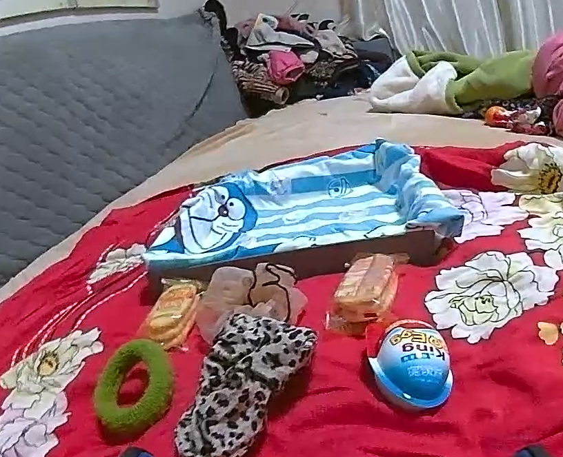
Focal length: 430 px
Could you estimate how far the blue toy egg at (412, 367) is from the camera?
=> roughly 0.7 feet
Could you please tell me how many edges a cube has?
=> Twelve edges
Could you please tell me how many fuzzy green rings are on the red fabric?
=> Just one
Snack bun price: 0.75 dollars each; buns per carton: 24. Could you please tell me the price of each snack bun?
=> 0.75 dollars
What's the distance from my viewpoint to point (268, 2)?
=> roughly 8.6 feet
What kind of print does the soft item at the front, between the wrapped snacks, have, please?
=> It has a black spotted, leopard-style print.
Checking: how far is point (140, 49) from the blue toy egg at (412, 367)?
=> roughly 4.9 feet
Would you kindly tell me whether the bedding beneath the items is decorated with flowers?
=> Yes, the red bedding has large flowers on it.
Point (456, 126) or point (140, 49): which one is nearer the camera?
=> point (456, 126)
